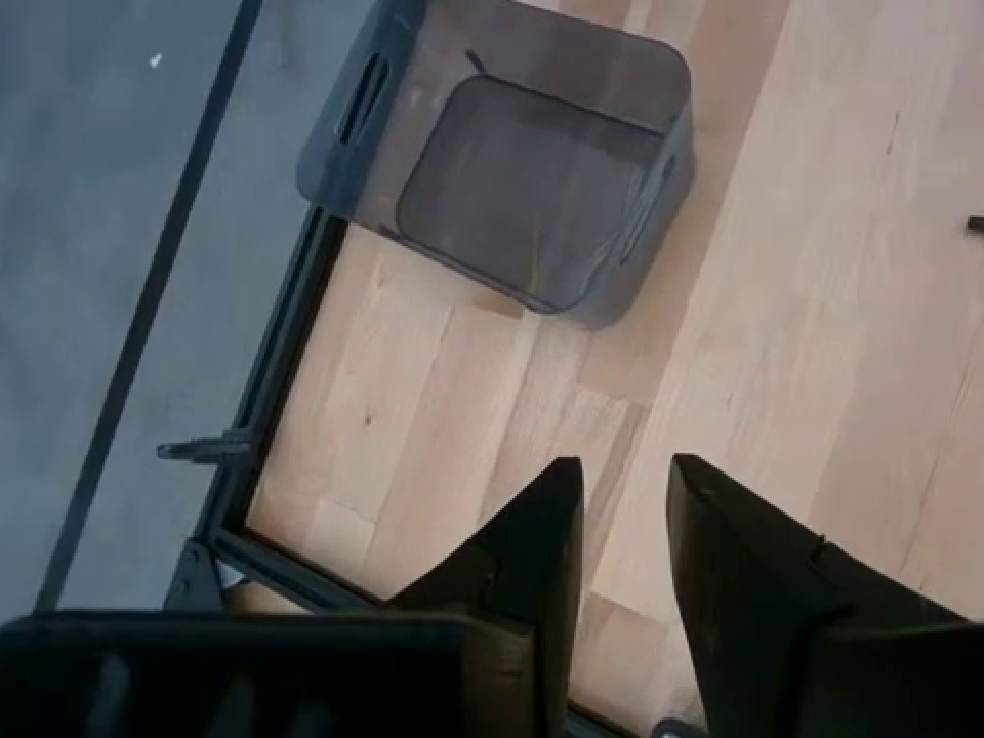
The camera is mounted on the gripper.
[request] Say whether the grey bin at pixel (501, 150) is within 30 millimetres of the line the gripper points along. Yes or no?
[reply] no
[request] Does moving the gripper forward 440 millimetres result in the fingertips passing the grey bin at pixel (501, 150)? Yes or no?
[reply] yes
